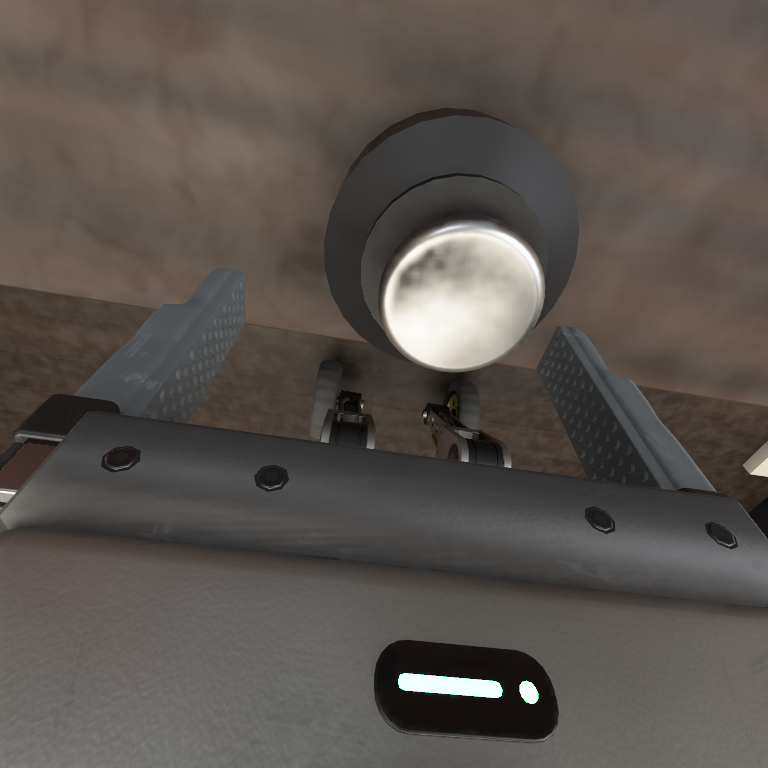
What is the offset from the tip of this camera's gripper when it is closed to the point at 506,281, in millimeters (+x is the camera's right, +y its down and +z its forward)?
(36, -13, -9)

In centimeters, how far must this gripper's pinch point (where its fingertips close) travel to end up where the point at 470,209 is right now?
5.0

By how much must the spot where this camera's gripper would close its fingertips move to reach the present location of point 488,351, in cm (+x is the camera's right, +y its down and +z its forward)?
(3.4, 1.0, 0.8)

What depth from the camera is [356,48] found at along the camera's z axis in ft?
0.544

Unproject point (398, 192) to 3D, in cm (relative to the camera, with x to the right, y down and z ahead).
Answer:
(0.5, -7.2, 15.7)

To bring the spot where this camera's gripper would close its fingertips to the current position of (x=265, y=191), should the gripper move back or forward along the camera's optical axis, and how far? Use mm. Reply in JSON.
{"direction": "forward", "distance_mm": 48}

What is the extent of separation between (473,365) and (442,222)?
56 millimetres

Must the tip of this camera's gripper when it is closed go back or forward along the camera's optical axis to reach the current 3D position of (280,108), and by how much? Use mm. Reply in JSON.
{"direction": "forward", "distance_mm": 27}

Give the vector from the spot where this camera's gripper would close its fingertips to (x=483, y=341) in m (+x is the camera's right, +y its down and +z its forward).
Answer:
(0.031, 0.006, 0.006)

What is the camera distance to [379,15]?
0.524 feet

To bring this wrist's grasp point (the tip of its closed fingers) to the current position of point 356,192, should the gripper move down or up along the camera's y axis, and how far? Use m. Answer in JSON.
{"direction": "up", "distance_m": 0.053}

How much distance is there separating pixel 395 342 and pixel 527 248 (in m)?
0.056

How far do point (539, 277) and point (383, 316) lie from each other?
0.055 metres

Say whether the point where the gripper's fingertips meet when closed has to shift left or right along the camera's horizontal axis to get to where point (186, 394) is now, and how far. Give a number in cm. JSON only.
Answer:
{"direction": "left", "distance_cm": 5.6}

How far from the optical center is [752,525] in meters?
0.069

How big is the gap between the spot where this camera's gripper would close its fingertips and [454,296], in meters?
0.021

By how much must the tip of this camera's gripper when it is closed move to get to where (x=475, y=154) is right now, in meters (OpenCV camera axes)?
(0.027, -0.062, 0.000)

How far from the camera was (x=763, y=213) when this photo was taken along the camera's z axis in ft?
0.659

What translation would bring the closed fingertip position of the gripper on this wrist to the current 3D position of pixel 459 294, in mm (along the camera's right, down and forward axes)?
(20, -9, -6)

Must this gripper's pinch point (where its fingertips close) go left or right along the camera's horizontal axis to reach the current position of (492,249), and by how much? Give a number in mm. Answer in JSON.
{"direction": "right", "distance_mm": 29}
